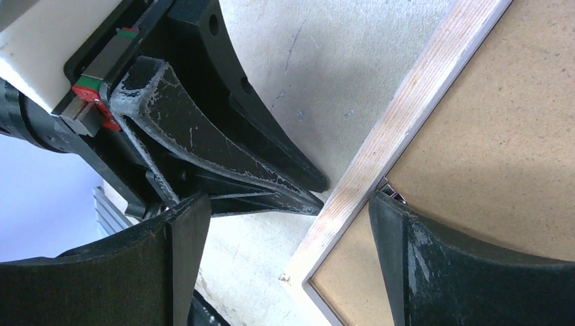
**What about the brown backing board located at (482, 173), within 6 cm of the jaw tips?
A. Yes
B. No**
B

